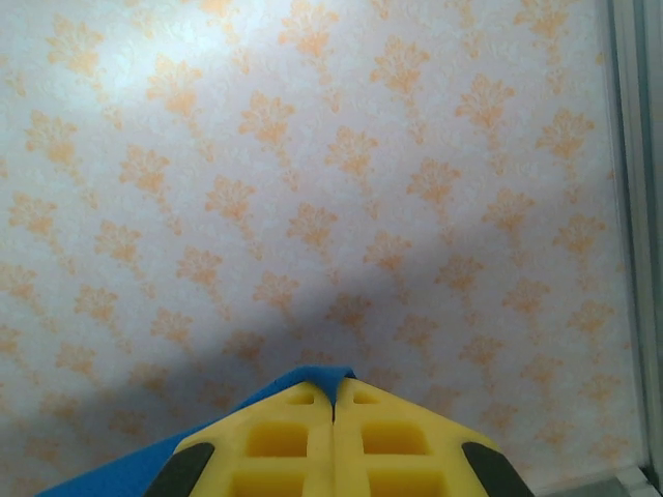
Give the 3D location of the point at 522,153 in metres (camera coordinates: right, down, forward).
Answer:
(0.200, -0.098, 0.431)

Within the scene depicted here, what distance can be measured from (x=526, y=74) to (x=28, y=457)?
2.708 ft

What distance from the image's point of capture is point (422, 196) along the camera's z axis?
1.470 ft

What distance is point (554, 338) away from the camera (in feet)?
1.73

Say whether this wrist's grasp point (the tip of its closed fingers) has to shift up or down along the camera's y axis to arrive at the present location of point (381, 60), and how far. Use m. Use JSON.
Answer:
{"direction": "up", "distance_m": 0.215}

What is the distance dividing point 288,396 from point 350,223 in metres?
0.38

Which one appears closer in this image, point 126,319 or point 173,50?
point 173,50

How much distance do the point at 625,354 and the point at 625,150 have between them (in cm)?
29.0

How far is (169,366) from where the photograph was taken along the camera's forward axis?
1.748 ft

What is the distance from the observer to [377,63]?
1.290ft

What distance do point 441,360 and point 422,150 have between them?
0.28m

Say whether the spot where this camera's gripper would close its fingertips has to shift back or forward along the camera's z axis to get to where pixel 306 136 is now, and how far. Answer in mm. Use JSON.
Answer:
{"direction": "forward", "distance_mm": 326}

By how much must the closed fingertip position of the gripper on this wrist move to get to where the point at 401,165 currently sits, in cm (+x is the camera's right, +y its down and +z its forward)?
(7.0, -12.1, 34.0)

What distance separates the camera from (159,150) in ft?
1.39

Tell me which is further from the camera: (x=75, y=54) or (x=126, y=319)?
(x=126, y=319)

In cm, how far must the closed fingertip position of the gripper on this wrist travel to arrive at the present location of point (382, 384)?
48.8

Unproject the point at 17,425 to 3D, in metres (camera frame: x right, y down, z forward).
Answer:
(-0.450, 0.254, 0.567)

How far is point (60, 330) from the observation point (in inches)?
19.99

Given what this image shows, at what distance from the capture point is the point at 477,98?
1.339 feet

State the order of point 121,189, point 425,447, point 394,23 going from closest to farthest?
point 425,447, point 394,23, point 121,189

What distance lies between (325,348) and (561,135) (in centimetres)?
37.0

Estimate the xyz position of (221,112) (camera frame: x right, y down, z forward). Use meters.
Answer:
(-0.116, -0.134, 0.408)

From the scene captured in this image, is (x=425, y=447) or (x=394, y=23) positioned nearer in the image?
(x=425, y=447)

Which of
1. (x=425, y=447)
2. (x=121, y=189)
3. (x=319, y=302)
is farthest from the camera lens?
(x=319, y=302)

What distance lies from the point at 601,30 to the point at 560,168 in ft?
0.44

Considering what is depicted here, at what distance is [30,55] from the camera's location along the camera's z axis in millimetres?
383

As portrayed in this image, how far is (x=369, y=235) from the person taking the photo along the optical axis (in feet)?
1.53
